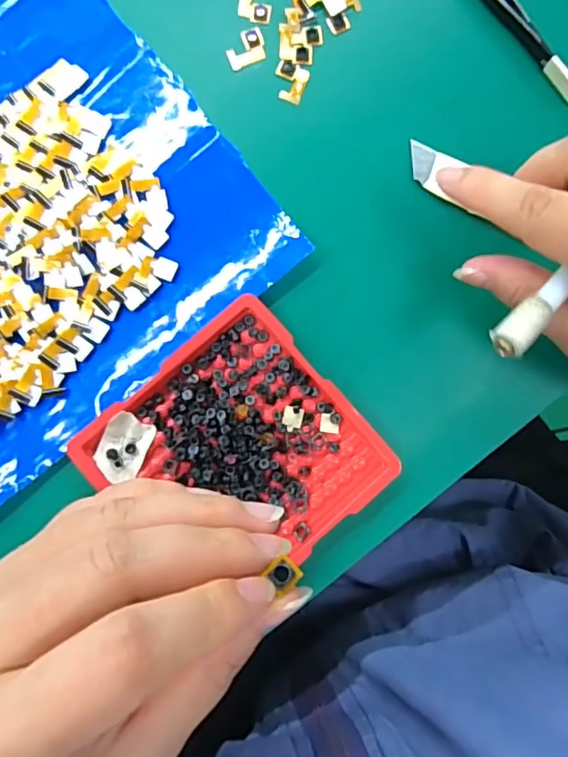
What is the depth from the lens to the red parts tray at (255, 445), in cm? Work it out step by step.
Opposite edges: (96, 490), (283, 326)
True span across the view ≈ 10.5 cm
Span in pixels = √((283 − 96)² + (490 − 326)²) = 249 px
Focal length ≈ 550 px
Distance = focal length × true span ÷ span in pixels = 550 × 10.5 ÷ 249 = 23.2 cm
